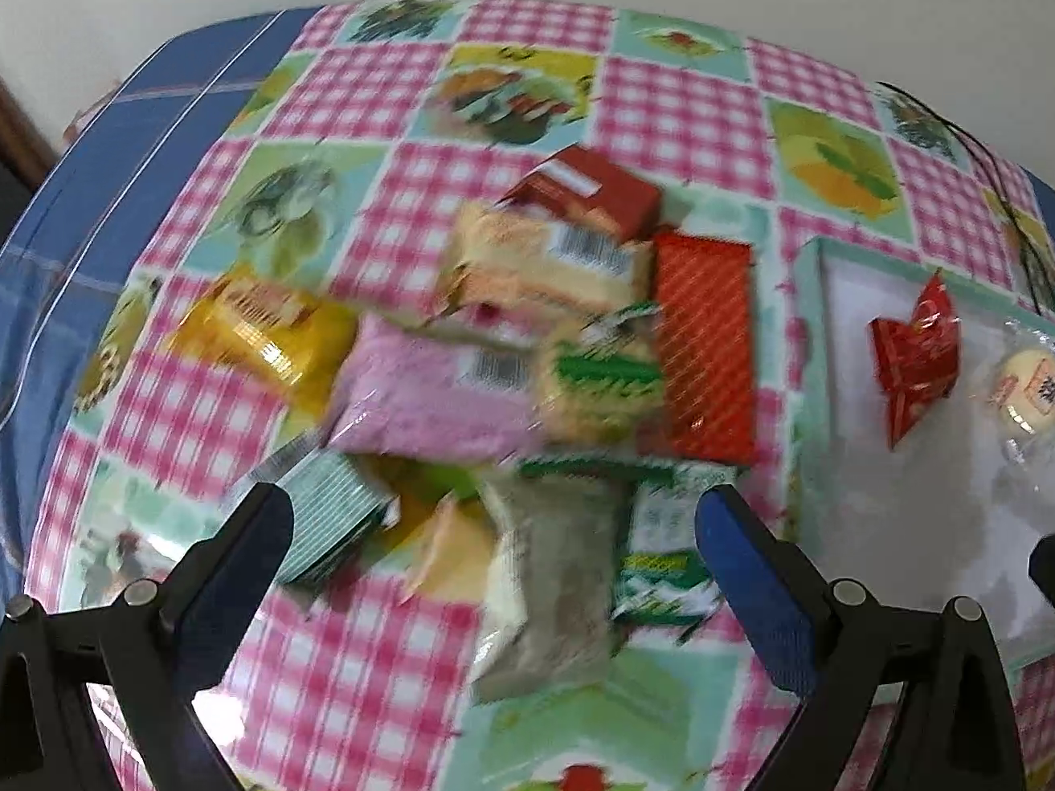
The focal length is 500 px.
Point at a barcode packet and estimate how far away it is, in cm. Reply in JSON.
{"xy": [509, 259], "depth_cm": 21.4}
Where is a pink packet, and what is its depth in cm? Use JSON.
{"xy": [410, 397], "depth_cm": 18.5}
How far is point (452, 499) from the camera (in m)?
0.18
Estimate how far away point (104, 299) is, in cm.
27.7
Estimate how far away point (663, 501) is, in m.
0.18
